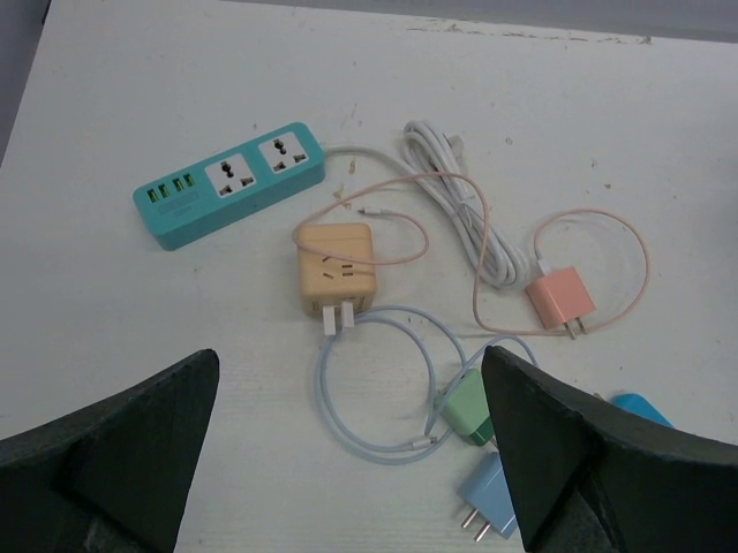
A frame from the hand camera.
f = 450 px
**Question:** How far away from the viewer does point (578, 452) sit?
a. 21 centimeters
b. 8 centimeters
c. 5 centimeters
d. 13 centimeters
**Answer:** b

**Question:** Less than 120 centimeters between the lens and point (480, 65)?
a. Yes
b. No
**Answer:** a

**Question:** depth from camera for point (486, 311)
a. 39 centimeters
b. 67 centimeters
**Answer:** a

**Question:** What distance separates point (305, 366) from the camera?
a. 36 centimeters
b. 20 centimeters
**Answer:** a

